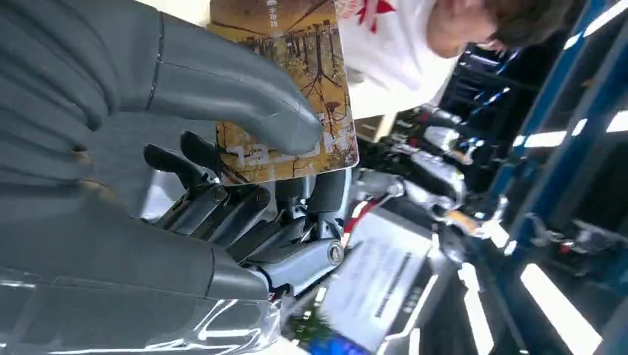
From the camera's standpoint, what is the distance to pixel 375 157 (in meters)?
1.923

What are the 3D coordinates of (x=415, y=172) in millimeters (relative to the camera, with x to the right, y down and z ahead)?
(628, -44, 1985)

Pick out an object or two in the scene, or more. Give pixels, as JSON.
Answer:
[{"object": "card", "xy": [295, 44]}]

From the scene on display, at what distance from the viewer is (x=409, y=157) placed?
1.961m

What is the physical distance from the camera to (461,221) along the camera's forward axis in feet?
6.484

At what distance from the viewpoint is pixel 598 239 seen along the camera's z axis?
5.728 ft

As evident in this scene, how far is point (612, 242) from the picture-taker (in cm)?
172.2

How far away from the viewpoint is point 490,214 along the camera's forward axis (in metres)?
1.999

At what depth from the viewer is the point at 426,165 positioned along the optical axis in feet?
6.479

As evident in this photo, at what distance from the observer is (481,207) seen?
2016mm
